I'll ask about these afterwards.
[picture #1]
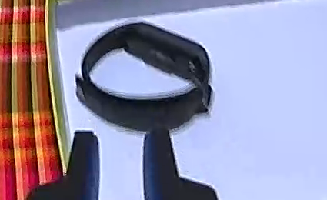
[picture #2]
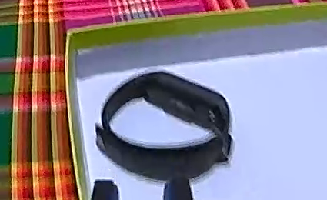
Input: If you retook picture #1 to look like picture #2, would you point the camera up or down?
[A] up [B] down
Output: A
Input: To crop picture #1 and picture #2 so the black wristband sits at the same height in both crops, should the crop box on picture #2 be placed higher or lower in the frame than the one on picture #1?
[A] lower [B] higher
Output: A
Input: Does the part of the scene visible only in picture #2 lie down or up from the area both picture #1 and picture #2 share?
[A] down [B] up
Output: B
